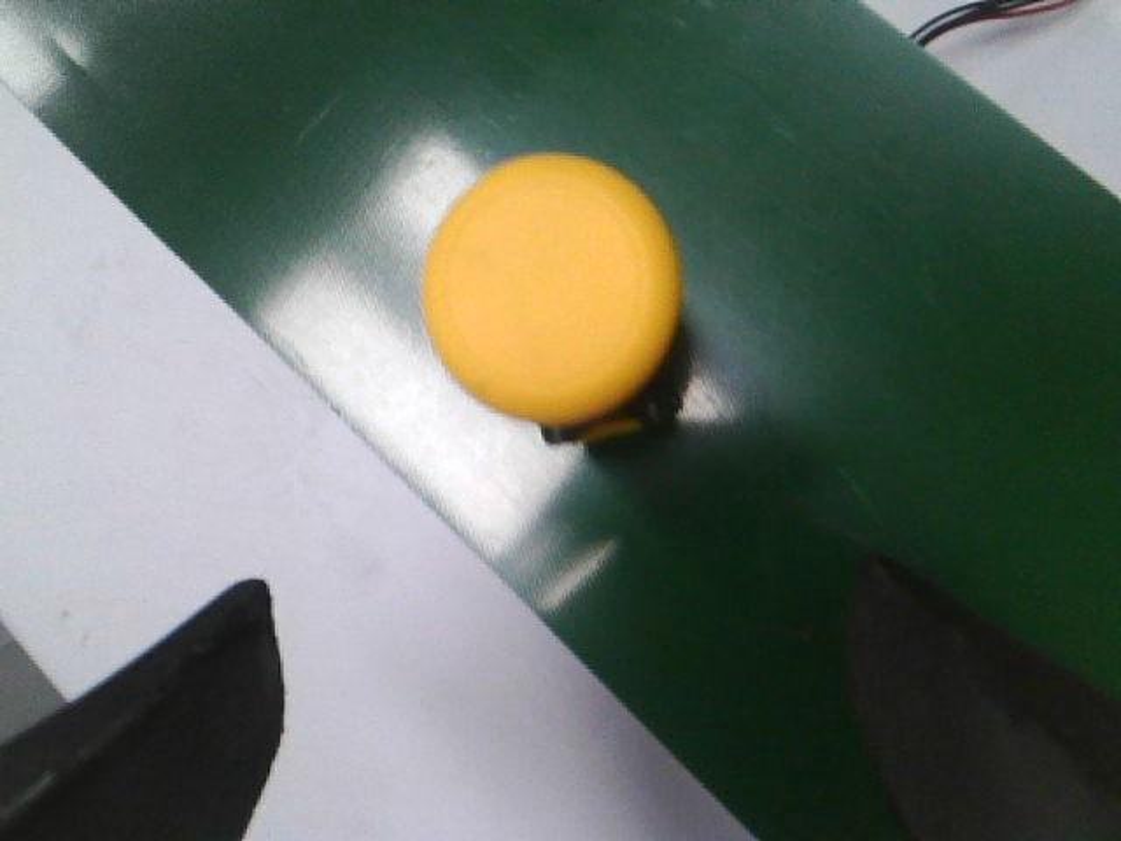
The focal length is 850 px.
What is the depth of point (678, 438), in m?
0.19
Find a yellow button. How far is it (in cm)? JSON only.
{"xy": [550, 270], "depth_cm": 9.0}
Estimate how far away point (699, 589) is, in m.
0.19
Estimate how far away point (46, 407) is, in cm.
28.1
